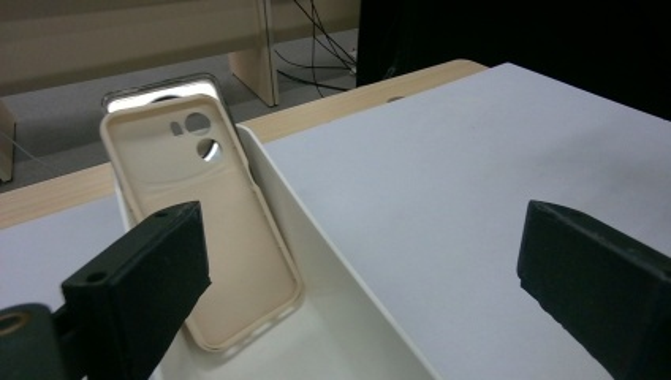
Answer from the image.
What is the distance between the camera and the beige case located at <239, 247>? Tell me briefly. Approximately 25.0 cm.
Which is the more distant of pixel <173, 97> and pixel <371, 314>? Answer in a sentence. Pixel <173, 97> is deeper.
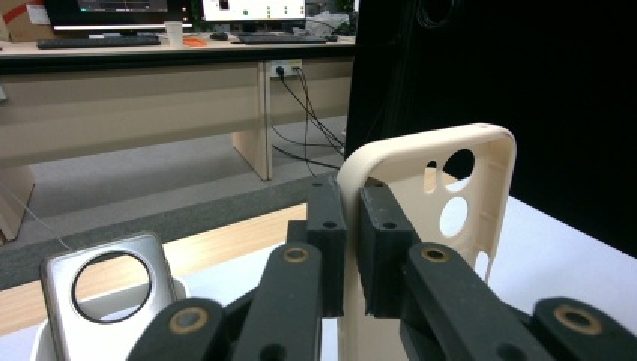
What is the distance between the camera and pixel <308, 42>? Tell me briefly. Approximately 160.7 cm.
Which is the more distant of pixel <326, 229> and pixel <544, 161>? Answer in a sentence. Pixel <544, 161> is deeper.
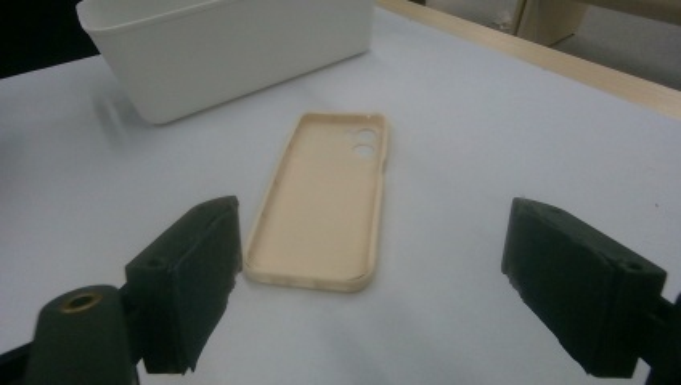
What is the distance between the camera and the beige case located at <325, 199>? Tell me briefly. Approximately 25.2 cm.
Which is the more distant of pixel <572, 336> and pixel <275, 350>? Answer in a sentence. Pixel <275, 350> is deeper.
